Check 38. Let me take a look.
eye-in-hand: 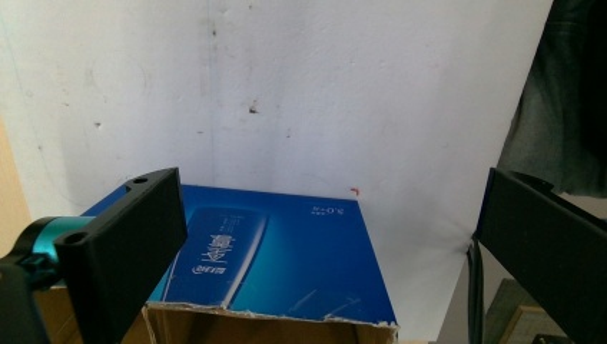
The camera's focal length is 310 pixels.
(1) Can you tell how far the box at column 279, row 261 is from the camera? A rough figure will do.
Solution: The depth is 23 centimetres.
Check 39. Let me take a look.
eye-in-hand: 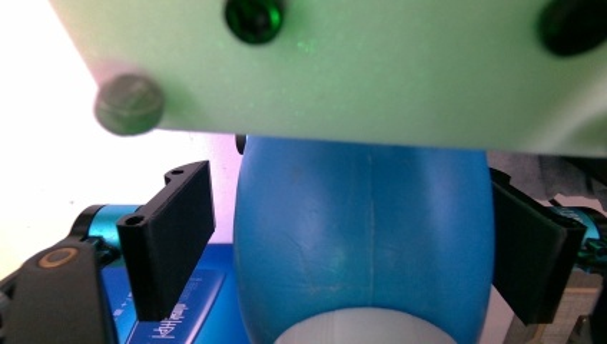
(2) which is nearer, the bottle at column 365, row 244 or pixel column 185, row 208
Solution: Going with the bottle at column 365, row 244.
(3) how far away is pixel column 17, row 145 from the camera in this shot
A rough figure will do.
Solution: Somewhere near 31 centimetres.
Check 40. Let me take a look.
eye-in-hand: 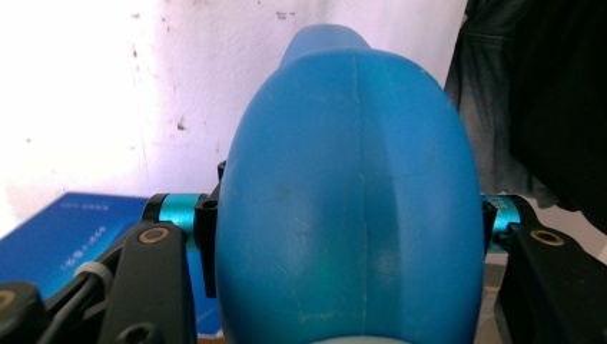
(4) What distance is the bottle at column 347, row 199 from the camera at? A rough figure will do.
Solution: I'd estimate 6 centimetres.
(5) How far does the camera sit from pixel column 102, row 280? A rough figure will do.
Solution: Around 7 centimetres.
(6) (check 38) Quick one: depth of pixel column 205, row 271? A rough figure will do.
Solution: Approximately 21 centimetres.
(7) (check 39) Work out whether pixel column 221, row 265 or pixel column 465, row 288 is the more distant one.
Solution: My answer is pixel column 221, row 265.
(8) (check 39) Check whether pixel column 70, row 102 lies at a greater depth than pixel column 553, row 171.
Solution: no
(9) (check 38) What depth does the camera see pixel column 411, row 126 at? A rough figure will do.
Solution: Estimated at 31 centimetres.
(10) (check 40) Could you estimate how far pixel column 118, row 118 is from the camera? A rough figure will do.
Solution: Somewhere near 30 centimetres.
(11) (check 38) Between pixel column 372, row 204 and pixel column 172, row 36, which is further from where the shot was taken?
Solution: Pixel column 372, row 204 is the farther one.
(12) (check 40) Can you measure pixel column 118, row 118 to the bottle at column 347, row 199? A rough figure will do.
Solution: approx 31 centimetres
